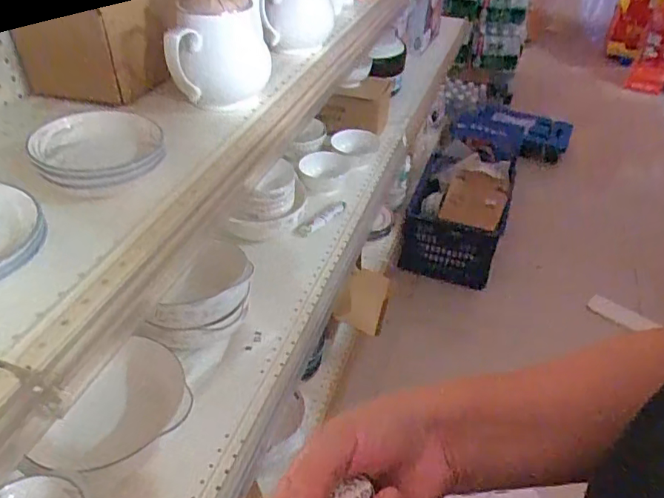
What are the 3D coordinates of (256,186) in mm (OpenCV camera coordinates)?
(-152, -126, 1053)

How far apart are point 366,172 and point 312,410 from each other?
0.663 meters

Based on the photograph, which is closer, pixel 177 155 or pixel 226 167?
pixel 226 167

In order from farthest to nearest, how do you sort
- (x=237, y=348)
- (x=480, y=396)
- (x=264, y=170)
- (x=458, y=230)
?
(x=458, y=230)
(x=264, y=170)
(x=237, y=348)
(x=480, y=396)

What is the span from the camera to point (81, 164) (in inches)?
23.19

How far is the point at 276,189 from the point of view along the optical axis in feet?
3.597

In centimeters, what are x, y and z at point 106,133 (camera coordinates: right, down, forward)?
(-25.5, -13.0, 59.3)

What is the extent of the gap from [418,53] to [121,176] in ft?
5.792

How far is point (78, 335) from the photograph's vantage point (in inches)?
16.68

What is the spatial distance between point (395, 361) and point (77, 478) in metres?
1.095

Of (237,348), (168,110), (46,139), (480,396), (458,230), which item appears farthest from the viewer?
(458,230)

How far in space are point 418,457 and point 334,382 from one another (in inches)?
46.02

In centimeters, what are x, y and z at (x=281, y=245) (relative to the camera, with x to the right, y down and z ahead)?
(-10.9, -0.7, 114.3)

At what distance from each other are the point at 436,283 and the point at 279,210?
115.3 centimetres

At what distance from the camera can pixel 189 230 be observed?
572 mm

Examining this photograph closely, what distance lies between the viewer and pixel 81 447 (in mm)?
787

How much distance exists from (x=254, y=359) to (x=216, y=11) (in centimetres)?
54.5

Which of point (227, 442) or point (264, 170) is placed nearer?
point (227, 442)

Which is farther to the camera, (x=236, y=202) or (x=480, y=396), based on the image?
(x=236, y=202)

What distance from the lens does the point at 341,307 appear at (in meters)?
1.465

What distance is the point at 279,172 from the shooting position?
109.5cm

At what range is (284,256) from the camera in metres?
1.139

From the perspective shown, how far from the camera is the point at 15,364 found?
390mm
